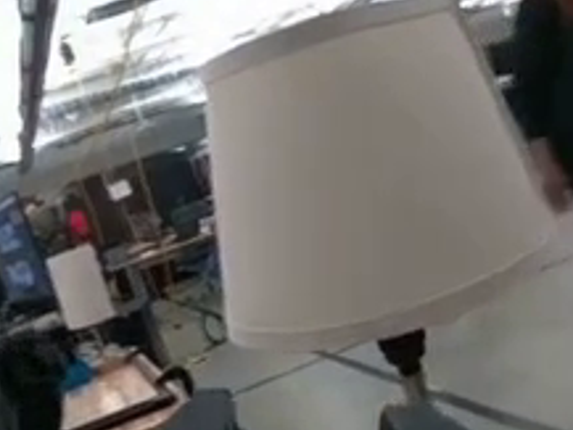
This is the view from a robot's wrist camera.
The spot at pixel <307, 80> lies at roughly 0.5 m from the camera.
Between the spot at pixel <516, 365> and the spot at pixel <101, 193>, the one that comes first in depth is the spot at pixel <516, 365>.
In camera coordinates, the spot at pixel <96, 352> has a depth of 3.0 m.
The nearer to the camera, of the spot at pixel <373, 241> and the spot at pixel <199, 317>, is the spot at pixel <373, 241>.
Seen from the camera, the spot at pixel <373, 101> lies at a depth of 0.5 m.
